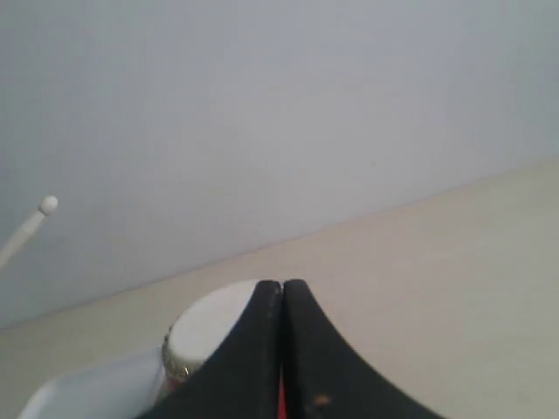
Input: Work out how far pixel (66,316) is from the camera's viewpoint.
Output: 743 millimeters
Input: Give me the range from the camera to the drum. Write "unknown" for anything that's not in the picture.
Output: 348 millimeters
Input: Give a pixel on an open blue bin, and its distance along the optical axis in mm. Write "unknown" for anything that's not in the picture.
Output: unknown
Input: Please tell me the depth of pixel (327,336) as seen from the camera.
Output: 86 millimeters
